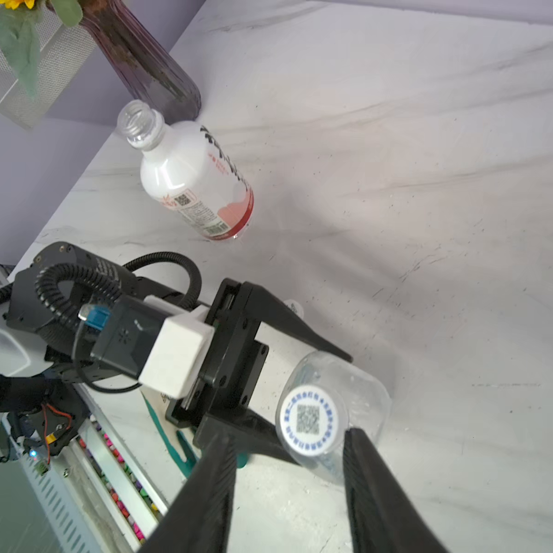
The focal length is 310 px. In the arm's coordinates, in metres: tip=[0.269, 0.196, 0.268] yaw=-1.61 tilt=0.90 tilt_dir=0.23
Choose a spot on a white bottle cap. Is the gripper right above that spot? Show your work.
White bottle cap: pixel (311, 429)
Where the gripper would land: (326, 434)
Gap right in the picture ~ -0.007 m
Gap up in the picture ~ 0.002 m
Picture right, in the arm's axes = (cos(yaw), sin(yaw)) = (cos(-1.61), sin(-1.61)) = (-0.039, -0.999)
Picture up, in the arm's axes = (-sin(yaw), cos(yaw)) = (0.999, -0.039)
Move = gap right * picture right + gap up * picture up = -0.007 * (-0.039, -0.999) + 0.002 * (0.999, -0.039) = (0.002, 0.007) m
Goal = tip + move = (0.269, 0.196) + (0.002, 0.007) = (0.271, 0.203) m
Length of the move = sqrt(0.002**2 + 0.007**2) = 0.007 m
Lined up (within 0.02 m)? 0.007 < 0.02, so yes
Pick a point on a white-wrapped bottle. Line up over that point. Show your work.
White-wrapped bottle: pixel (191, 179)
Where the gripper would land: (326, 434)
Gap right in the picture ~ -0.108 m
Gap up in the picture ~ 0.170 m
Picture right, in the arm's axes = (cos(yaw), sin(yaw)) = (cos(-1.61), sin(-1.61)) = (-0.039, -0.999)
Picture up, in the arm's axes = (-sin(yaw), cos(yaw)) = (0.999, -0.039)
Move = gap right * picture right + gap up * picture up = -0.108 * (-0.039, -0.999) + 0.170 * (0.999, -0.039) = (0.174, 0.101) m
Goal = tip + move = (0.269, 0.196) + (0.174, 0.101) = (0.443, 0.297) m
Length of the move = sqrt(0.174**2 + 0.101**2) = 0.201 m
Lined up before moving (within 0.02 m)? 0.201 >= 0.02, so no
